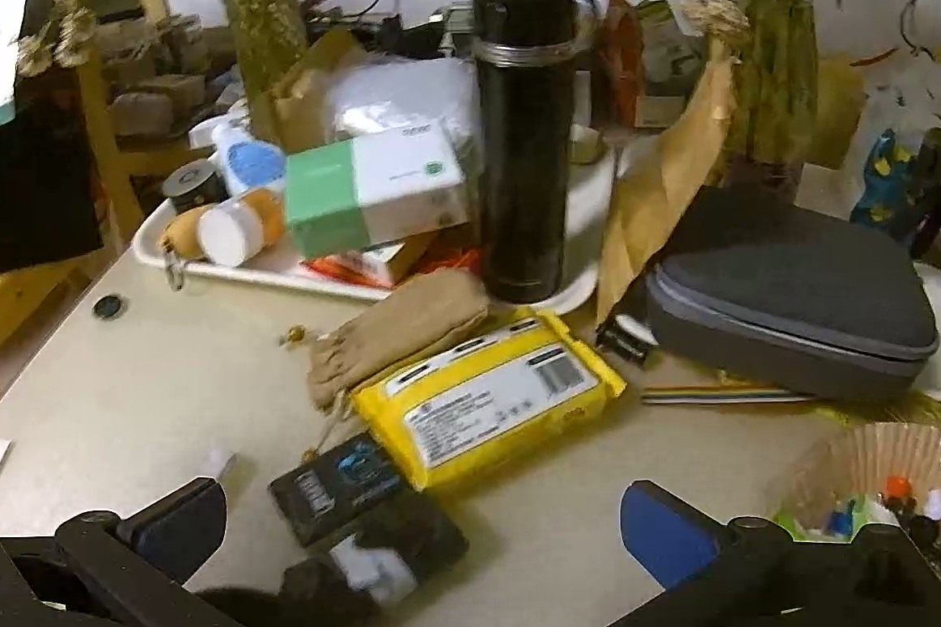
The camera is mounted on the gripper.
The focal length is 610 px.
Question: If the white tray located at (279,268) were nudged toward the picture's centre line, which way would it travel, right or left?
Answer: right

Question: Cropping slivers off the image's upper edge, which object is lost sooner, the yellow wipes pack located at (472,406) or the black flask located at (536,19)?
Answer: the black flask

